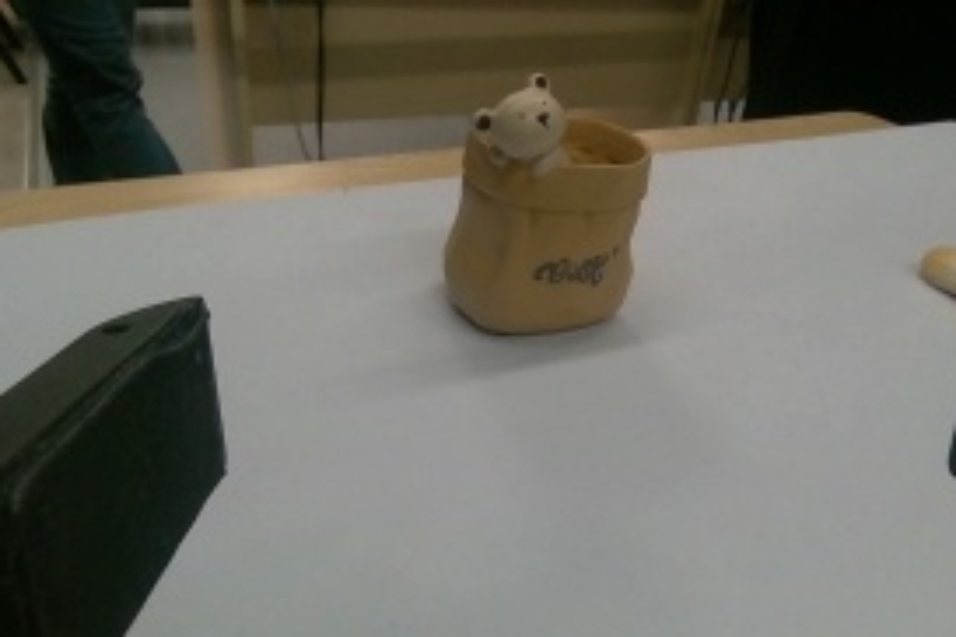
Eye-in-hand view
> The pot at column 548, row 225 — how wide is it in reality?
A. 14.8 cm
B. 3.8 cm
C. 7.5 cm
C
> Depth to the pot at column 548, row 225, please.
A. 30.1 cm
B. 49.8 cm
A
